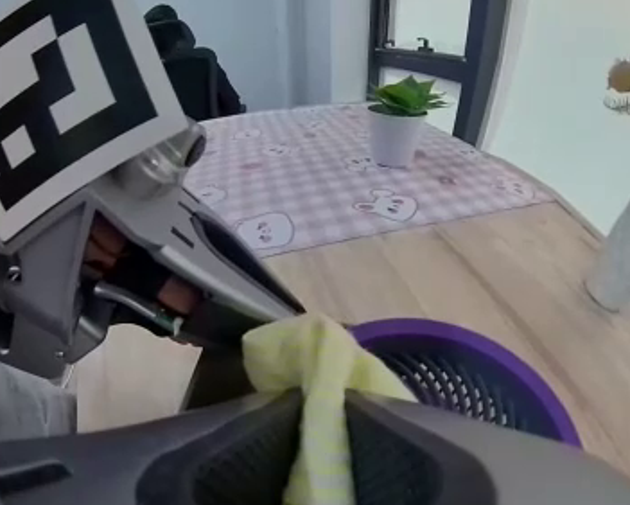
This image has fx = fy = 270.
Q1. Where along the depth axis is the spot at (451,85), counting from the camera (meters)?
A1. 1.022 meters

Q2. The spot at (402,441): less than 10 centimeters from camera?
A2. yes

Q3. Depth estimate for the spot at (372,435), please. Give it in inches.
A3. 3.1 inches

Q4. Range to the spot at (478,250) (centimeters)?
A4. 30.0 centimeters

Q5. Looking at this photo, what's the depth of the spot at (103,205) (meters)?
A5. 0.065 meters

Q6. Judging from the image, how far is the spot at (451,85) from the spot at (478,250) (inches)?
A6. 44.0 inches

